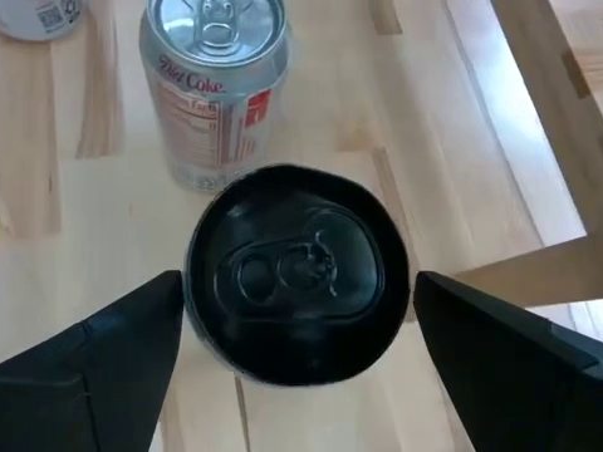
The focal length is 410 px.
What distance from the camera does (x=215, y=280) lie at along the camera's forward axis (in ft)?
0.314

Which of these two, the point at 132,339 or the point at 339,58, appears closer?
the point at 132,339

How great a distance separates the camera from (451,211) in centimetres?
29.3

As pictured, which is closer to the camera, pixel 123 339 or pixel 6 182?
pixel 123 339

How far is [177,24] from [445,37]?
0.855 ft

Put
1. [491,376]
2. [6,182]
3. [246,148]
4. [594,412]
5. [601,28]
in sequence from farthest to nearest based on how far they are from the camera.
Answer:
[6,182], [246,148], [601,28], [491,376], [594,412]

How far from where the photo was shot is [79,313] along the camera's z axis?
223mm

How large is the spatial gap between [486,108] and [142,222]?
0.270 meters

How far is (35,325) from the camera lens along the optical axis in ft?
0.711

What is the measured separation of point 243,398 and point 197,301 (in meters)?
0.160

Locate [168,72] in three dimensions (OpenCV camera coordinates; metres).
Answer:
(-0.052, -0.060, 0.156)

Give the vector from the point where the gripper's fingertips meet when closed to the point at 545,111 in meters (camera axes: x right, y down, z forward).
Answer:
(0.074, -0.054, 0.023)

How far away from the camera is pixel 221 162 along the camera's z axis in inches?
8.46

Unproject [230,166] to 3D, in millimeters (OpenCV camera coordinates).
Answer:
(-39, -33, 222)

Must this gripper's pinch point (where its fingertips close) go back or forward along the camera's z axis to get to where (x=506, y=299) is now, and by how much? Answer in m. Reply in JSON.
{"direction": "forward", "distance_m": 0.055}

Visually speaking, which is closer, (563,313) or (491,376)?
(491,376)

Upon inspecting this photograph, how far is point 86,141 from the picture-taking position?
252 millimetres

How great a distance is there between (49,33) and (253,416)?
27.4 centimetres

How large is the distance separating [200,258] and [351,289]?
3.7 cm

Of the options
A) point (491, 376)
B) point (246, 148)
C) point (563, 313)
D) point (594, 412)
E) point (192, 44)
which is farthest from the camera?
point (563, 313)

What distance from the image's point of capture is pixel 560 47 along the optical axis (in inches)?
4.91

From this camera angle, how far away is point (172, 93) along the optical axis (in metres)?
0.164

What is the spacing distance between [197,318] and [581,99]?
12.2 cm

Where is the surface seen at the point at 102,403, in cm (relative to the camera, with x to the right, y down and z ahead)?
(-3.2, 2.8, 6.2)

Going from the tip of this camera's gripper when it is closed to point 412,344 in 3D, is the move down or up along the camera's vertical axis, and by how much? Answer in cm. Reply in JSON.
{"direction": "down", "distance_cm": 5.6}

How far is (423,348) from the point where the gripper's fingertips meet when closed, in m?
0.178

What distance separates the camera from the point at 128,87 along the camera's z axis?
0.269 m
